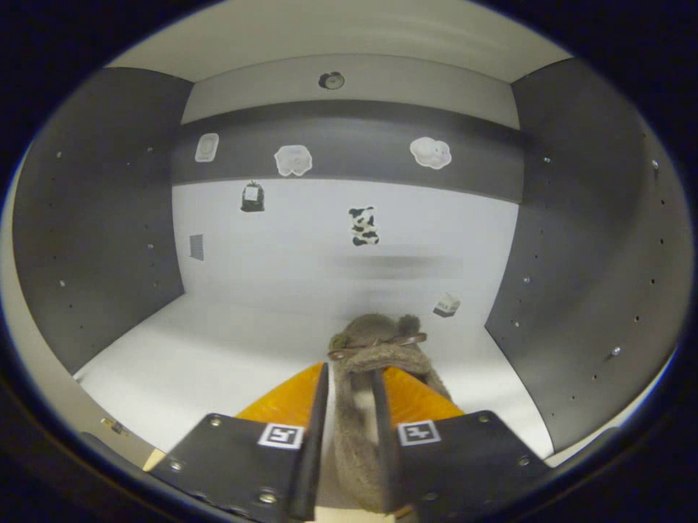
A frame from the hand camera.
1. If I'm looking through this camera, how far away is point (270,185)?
Its depth is about 10.1 inches.
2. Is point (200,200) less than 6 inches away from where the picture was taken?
no
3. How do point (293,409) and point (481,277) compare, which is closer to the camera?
Point (293,409) is closer to the camera.
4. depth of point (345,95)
Estimated at 8.3 inches.
